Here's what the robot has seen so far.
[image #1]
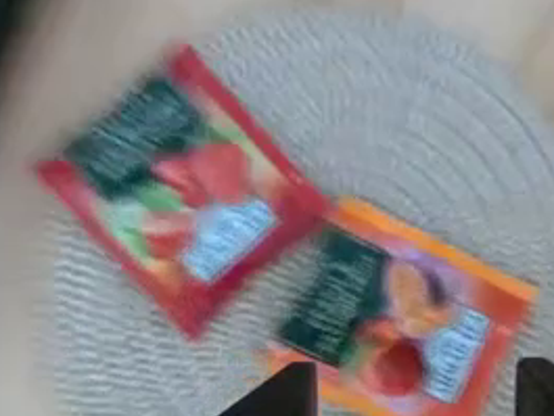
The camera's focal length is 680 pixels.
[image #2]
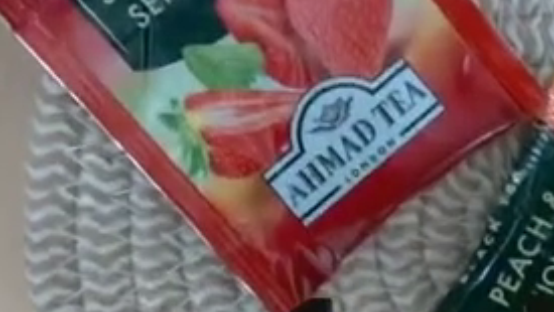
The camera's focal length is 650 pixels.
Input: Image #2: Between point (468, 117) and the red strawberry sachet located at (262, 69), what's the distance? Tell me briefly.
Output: Around 1.5 inches, point to point.
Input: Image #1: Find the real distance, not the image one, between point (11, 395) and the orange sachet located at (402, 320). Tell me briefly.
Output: Best guess: 5.2 inches.
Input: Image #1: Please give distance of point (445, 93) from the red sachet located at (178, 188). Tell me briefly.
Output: About 3.9 inches, straight-line.
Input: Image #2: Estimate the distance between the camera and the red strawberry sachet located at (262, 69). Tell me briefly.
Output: It's 4.6 inches away.
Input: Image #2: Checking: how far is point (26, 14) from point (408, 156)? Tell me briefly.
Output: 2.7 inches
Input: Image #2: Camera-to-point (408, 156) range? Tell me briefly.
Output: 4.5 inches from the camera.
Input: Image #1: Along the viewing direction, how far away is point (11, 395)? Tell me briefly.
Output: Estimated at 9.1 inches.
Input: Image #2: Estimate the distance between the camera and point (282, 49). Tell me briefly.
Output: About 4.6 inches from the camera.
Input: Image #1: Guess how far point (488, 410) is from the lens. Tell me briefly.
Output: It's about 8.9 inches away.
